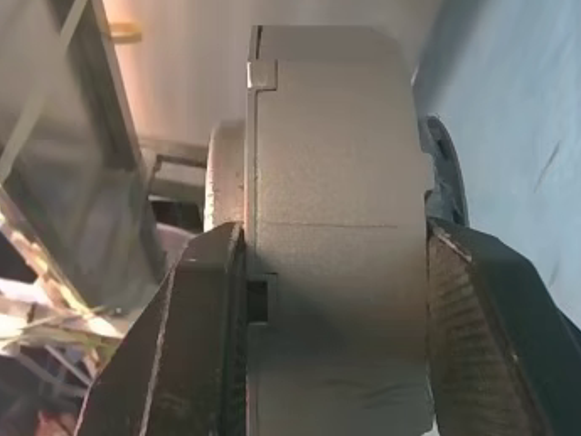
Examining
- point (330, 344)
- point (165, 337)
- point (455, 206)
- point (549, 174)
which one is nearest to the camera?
point (165, 337)

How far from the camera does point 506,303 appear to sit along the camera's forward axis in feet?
0.24

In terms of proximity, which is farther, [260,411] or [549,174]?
[549,174]

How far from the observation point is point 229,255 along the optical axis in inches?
3.24

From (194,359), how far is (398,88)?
57 mm

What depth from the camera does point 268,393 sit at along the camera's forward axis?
0.10 m

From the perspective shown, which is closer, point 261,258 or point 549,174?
point 261,258

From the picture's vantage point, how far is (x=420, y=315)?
92 millimetres

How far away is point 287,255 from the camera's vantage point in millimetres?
91

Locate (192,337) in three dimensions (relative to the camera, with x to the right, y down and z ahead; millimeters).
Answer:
(-10, 12, 70)

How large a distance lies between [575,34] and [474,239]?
1.029 ft

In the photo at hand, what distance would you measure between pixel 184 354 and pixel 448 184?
0.200ft

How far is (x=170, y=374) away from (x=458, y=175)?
70 mm

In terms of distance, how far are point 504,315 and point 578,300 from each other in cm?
24.6

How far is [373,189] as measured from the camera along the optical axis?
95 mm

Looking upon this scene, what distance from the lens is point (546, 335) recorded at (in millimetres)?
70

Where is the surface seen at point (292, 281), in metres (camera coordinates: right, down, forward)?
(0.000, 0.008, 0.090)

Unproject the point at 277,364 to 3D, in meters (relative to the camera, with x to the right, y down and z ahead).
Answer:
(-0.002, 0.020, 0.092)

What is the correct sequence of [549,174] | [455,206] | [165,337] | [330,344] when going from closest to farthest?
[165,337]
[330,344]
[455,206]
[549,174]

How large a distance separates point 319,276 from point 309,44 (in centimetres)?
4.3

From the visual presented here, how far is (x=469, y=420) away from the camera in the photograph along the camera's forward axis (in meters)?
0.08

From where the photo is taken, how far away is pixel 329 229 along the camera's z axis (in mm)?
92

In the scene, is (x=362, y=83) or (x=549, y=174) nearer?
(x=362, y=83)
